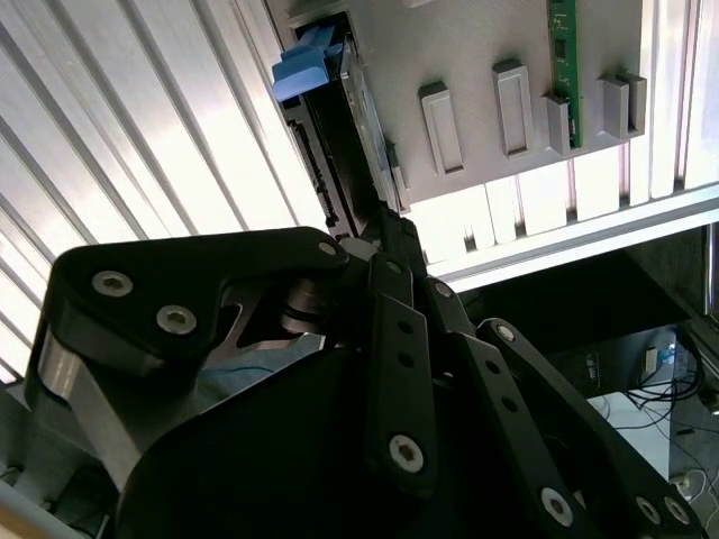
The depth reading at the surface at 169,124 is 29.5 centimetres.
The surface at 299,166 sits 31.5 centimetres from the camera.
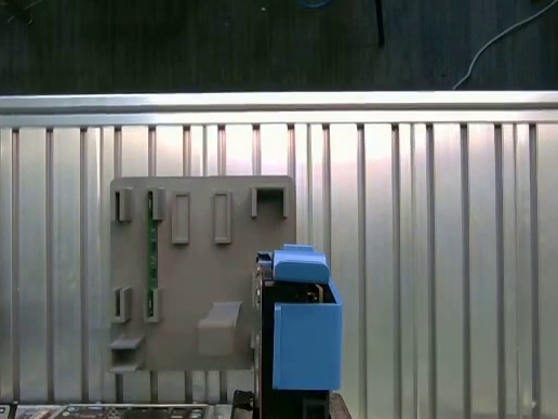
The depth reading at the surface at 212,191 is 47.5 centimetres.
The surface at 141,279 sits 46.6 centimetres from the camera.
